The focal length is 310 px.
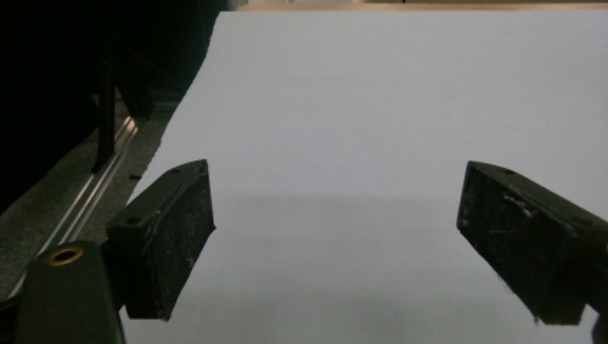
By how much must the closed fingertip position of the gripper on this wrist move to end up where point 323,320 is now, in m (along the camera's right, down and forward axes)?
(-0.002, 0.059, 0.017)

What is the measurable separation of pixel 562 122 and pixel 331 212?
7.08 inches

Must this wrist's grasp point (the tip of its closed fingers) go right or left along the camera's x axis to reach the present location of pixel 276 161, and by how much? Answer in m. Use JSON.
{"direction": "left", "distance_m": 0.027}

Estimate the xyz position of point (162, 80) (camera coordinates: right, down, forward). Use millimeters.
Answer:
(-635, -410, 1391)

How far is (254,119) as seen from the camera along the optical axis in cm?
22.3

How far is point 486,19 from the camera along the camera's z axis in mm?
329

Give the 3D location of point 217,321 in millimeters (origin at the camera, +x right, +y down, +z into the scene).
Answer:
(-36, 62, 129)

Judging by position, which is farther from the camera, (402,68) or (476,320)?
(402,68)

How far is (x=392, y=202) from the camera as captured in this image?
17.0 centimetres

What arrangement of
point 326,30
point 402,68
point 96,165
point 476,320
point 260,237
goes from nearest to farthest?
point 476,320 < point 260,237 < point 402,68 < point 326,30 < point 96,165

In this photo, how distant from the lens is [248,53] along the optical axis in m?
0.278

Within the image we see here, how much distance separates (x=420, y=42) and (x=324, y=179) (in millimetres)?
194

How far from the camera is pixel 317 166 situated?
0.621ft

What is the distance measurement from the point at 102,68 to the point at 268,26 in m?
1.020

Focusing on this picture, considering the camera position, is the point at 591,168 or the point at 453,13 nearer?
the point at 591,168

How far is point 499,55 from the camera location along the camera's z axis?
0.278 m

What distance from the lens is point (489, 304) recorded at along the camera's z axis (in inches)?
5.16

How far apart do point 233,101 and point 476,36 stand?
0.245m

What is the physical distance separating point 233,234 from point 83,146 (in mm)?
1409

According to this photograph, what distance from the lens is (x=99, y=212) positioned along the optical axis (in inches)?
43.31

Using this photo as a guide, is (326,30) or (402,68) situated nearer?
(402,68)

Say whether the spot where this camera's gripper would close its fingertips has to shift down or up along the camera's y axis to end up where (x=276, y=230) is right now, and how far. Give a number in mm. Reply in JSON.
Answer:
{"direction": "down", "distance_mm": 28}

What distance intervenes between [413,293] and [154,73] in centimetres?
148.8

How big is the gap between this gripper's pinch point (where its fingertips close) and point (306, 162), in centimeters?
8.1

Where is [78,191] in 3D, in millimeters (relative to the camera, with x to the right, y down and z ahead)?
(-830, 70, 1134)

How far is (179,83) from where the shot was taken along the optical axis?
1.435 metres

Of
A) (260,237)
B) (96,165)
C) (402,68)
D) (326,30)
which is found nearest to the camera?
(260,237)
